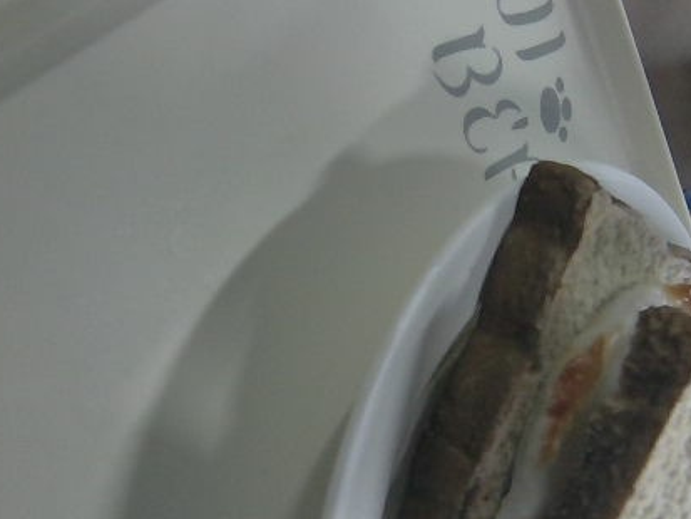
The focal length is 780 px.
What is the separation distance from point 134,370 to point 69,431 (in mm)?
16

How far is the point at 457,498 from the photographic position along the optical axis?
0.172 meters

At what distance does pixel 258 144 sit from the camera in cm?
16.9

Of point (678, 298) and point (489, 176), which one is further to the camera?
point (489, 176)

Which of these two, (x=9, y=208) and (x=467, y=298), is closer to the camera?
(x=9, y=208)

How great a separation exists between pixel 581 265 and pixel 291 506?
0.280 feet

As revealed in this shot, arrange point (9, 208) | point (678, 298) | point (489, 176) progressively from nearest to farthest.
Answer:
point (9, 208)
point (678, 298)
point (489, 176)

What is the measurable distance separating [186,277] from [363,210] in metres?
0.053

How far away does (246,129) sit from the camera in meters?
0.167

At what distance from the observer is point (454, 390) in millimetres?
180

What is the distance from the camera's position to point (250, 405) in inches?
6.71

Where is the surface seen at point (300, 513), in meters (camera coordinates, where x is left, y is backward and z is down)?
(0.010, -0.182, 0.058)

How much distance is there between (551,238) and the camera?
0.581 feet

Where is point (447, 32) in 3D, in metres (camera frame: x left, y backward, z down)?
(-0.028, -0.213, -0.063)

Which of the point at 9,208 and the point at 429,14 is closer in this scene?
the point at 9,208

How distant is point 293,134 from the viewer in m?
0.176

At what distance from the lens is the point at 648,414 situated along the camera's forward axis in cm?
16.1

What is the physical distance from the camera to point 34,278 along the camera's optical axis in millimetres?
137

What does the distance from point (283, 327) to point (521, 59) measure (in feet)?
0.392

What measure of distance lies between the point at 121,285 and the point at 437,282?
7.0 cm

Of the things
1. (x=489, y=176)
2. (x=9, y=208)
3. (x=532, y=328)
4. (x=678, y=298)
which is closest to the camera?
(x=9, y=208)

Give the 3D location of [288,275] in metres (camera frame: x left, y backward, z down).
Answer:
(0.013, -0.177, 0.004)

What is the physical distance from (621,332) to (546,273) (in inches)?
0.82
